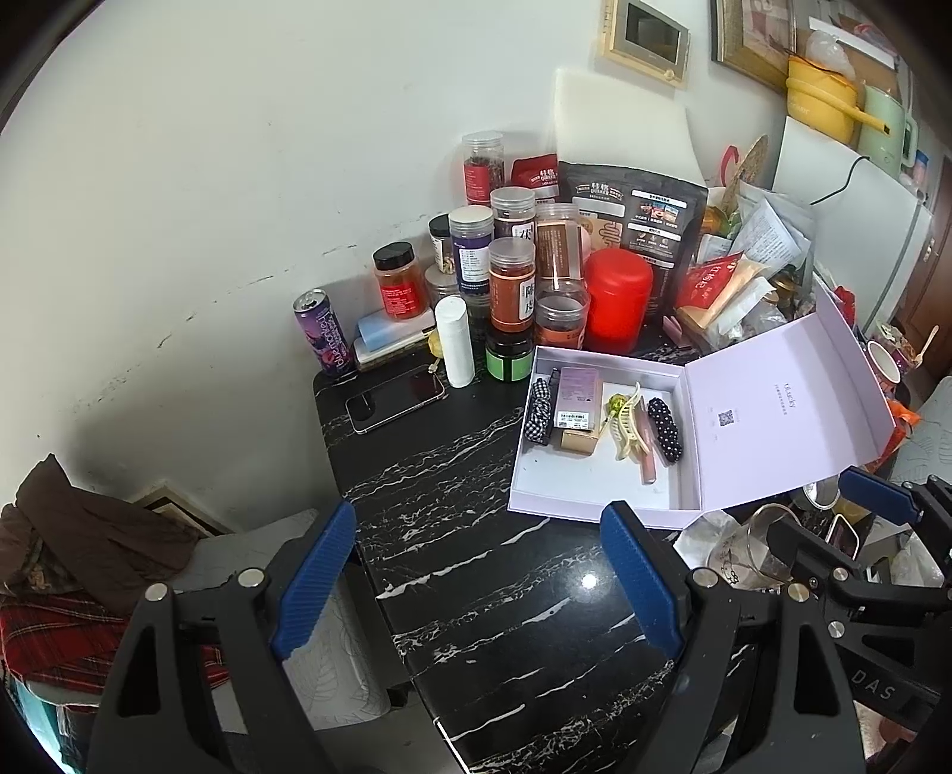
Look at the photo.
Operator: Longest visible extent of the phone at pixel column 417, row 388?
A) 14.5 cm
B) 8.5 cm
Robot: A) 14.5 cm
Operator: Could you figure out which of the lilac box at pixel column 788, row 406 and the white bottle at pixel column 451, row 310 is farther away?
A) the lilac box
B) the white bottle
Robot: B) the white bottle
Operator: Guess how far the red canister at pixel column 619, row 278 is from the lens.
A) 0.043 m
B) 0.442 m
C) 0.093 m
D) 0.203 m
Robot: B) 0.442 m
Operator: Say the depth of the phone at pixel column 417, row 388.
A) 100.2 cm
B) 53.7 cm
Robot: B) 53.7 cm
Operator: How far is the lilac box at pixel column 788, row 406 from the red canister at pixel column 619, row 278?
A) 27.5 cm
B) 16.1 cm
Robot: A) 27.5 cm
